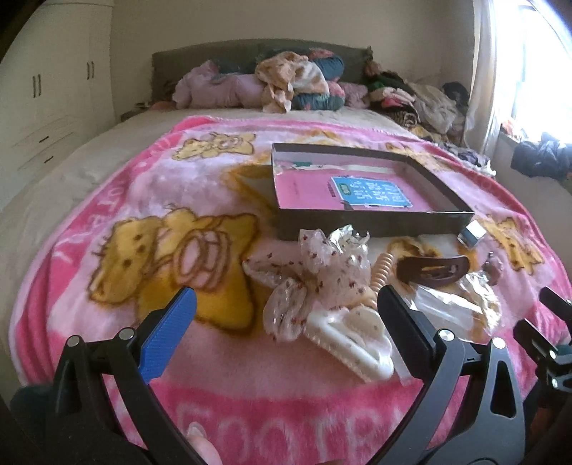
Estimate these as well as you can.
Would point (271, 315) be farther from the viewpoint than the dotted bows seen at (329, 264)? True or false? False.
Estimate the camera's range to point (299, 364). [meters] 0.137 m.
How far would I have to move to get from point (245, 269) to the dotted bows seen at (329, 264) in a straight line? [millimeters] 72 mm.
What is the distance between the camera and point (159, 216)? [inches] 10.2 in.
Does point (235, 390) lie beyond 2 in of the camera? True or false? True.
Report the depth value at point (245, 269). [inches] 7.4 in.
